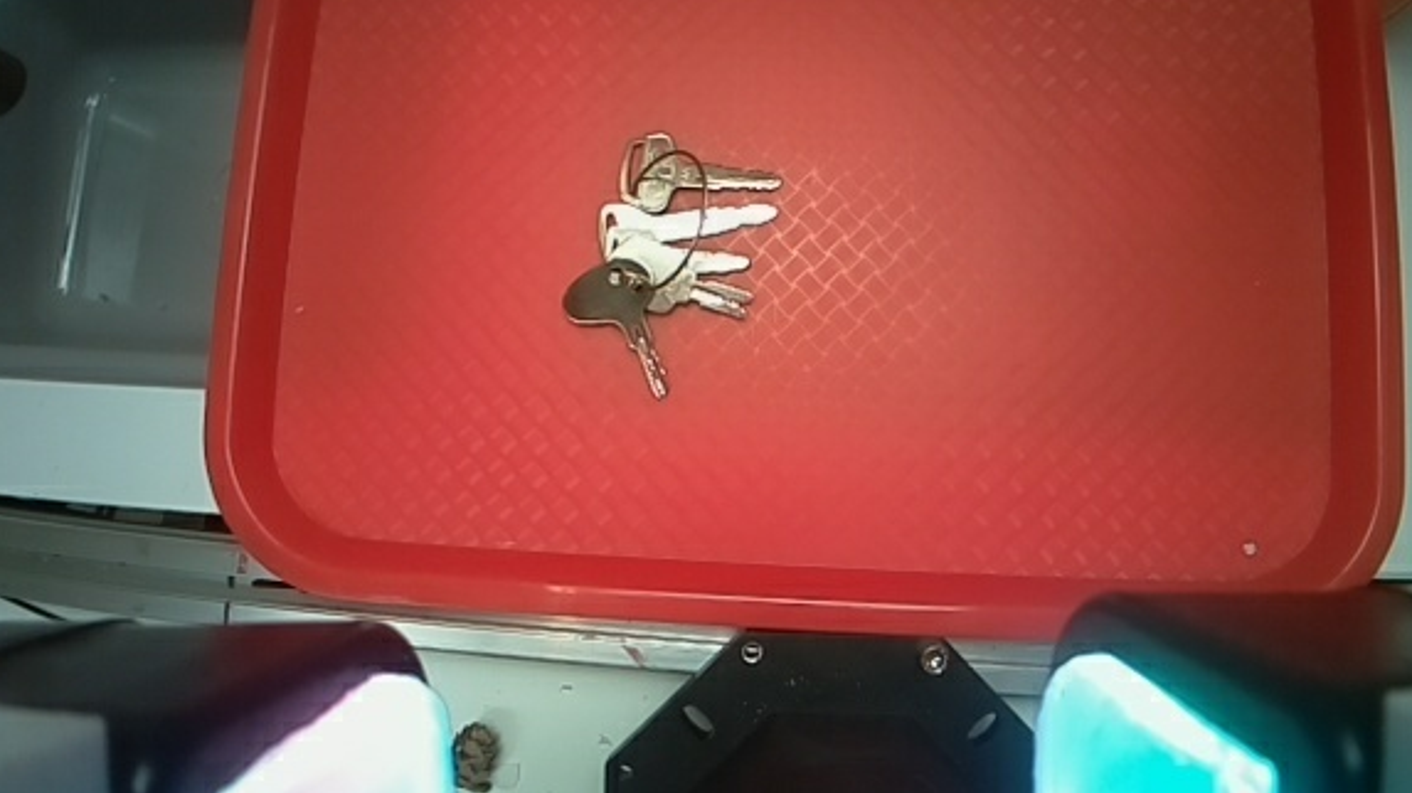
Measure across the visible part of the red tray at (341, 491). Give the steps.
Actual size ≈ 41.3 cm
Edge pixels: (233, 180), (1390, 235)
Size in the image = √((1390 - 233)² + (235 - 180)²) = 1158 px
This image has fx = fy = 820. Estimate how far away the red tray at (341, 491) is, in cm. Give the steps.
Distance = focal length × actual size / size in the image = 820 × 41.3 / 1158 = 29.2 cm
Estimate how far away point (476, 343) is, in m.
0.290
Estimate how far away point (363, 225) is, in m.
0.296
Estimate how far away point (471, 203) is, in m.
0.294
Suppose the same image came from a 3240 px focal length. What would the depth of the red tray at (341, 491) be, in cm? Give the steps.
Distance = focal length × actual size / size in the image = 3240 × 41.3 / 1158 = 115.6 cm
